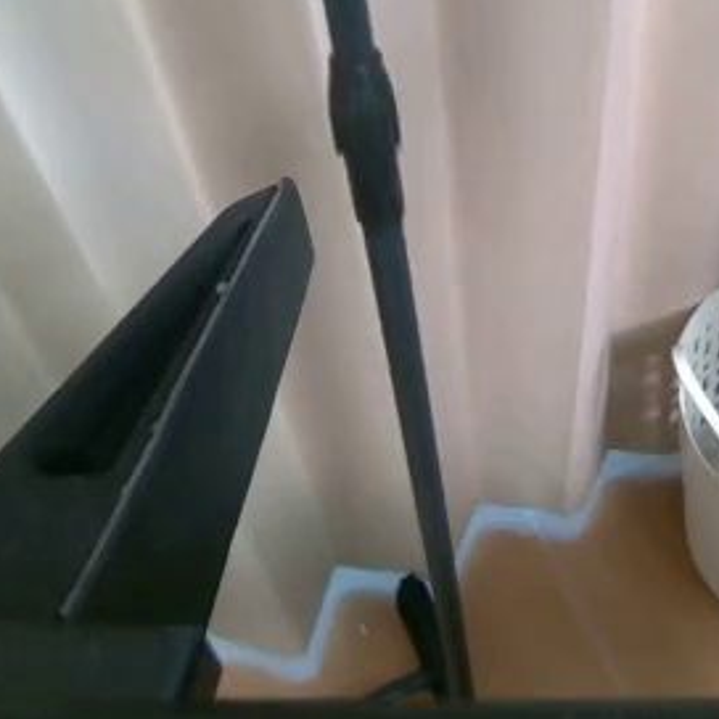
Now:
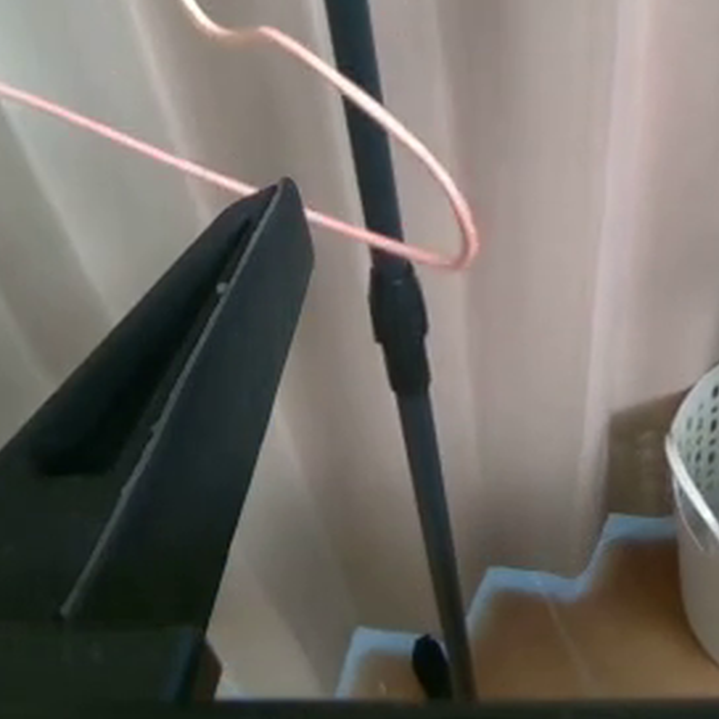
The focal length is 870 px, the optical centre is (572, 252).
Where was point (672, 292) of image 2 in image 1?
[680, 191]
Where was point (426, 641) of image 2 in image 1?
[412, 580]
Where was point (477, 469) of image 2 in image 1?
[466, 403]
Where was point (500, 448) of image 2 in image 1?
[492, 367]
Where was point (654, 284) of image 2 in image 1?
[660, 181]
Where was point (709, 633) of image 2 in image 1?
[716, 570]
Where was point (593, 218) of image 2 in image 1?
[595, 85]
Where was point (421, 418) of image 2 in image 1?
[395, 261]
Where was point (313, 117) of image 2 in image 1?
out of view
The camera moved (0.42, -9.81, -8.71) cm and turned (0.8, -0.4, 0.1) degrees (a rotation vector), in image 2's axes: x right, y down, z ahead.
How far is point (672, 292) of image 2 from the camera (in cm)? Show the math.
In image 1: (680, 191)
Lens distortion: small
With the camera's turn undone = (680, 191) rotated by (-0.8, 0.4, -0.1) degrees = (686, 203)
Parallax in y = 203 - 292 = -89 px
Pixels from centre = 203 - 252 = -49 px
Depth = (focal length · move down - pixels from centre · move ahead) / parallax = (870 · (-9.81) - (-49) · (-8.71)) / (-89) = (-8534.7 - 426.79) / (-89) = -8961.49 / (-89) = 100.7 cm
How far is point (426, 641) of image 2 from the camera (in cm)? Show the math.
In image 1: (412, 580)
Lens distortion: small
With the camera's turn undone = (412, 580) rotated by (-0.8, 0.4, -0.1) degrees = (418, 594)
Parallax in y = 594 - 641 = -47 px
Pixels from centre = 594 - 252 = 342 px
Depth = (focal length · move down - pixels from centre · move ahead) / parallax = (870 · (-9.81) - 342 · (-8.71)) / (-47) = (-8534.7 - (-2978.82)) / (-47) = -5555.88 / (-47) = 118.2 cm
